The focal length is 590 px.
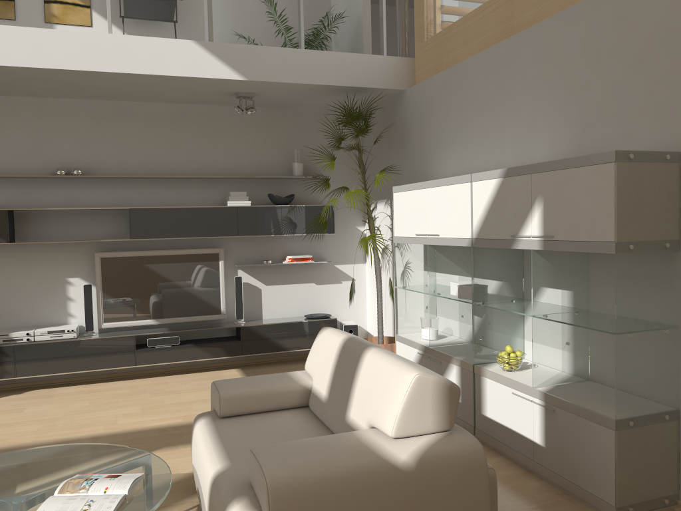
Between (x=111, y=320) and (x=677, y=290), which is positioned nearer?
(x=677, y=290)

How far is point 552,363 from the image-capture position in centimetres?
336

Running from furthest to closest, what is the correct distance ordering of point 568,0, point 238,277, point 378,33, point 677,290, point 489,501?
point 378,33 → point 238,277 → point 568,0 → point 677,290 → point 489,501

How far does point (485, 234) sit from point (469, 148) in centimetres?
110

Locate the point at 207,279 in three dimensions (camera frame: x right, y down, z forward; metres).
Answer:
(-1.35, 0.24, 5.99)

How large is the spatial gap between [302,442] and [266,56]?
369 cm

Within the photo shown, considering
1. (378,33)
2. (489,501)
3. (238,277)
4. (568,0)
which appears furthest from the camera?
(378,33)

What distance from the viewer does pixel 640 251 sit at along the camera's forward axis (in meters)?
2.77

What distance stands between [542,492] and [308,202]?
4010mm

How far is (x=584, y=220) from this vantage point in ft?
9.52

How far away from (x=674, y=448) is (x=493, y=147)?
227cm

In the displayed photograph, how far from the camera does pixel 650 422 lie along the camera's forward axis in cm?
283

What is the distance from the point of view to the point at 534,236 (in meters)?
3.25

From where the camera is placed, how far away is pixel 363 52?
21.7 ft

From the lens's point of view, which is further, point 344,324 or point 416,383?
point 344,324

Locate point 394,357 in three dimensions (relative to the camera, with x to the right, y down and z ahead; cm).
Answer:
(24, 46, 264)

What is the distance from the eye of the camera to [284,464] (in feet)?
7.11

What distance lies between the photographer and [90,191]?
18.6ft

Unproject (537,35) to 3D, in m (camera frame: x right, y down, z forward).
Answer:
(1.26, -1.40, 3.77)

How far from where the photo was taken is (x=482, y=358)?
3.91 meters

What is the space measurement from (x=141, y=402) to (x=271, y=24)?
4.78m

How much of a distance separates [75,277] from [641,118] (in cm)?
494

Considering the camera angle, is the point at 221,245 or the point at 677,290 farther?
the point at 221,245
